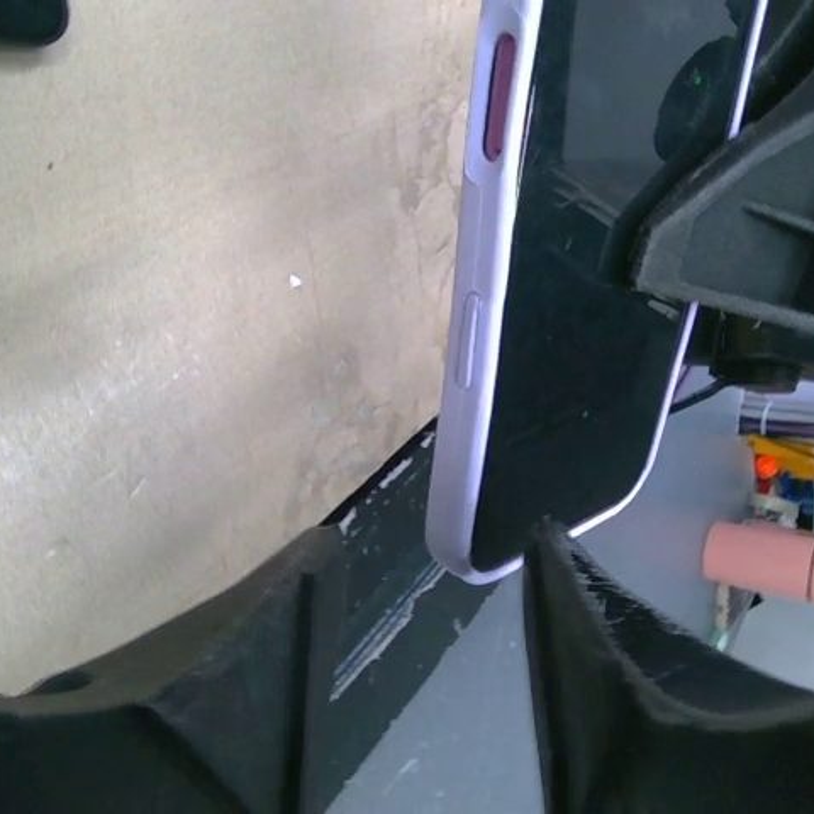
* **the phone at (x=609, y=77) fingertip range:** 9.3 centimetres.
